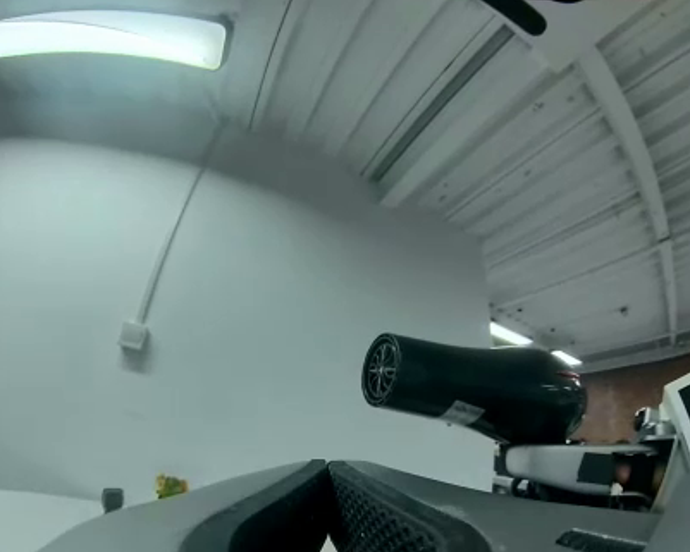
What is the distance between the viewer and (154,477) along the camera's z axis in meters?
0.56

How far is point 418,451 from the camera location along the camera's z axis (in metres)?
1.07

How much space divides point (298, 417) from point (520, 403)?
92.5cm

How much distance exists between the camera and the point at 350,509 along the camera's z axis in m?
0.07

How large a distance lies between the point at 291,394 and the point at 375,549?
96.3 cm

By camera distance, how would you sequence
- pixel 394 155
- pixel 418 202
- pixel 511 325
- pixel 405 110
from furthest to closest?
pixel 511 325, pixel 418 202, pixel 394 155, pixel 405 110

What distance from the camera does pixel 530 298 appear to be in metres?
2.84

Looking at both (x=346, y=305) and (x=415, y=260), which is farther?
(x=415, y=260)

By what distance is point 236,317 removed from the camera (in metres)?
0.95

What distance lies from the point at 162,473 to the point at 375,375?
95.7cm

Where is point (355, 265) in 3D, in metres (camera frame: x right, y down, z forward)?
(0.053, -0.053, 1.337)

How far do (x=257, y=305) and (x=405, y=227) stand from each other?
42.06 inches

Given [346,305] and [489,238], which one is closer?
[346,305]

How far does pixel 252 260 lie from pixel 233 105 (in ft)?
3.03

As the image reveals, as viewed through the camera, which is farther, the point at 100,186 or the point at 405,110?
the point at 405,110

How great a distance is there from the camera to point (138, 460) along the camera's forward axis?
22.16 inches

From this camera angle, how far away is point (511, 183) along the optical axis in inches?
63.59

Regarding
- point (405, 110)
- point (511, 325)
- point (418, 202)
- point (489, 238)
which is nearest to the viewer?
point (405, 110)

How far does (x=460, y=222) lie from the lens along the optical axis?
6.561 ft

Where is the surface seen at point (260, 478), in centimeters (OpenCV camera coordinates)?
(-3.0, 7.3, 7.3)

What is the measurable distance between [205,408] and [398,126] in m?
1.64

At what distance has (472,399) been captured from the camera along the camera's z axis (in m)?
0.14

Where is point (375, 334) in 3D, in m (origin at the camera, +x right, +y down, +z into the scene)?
(0.152, 0.277, 1.225)
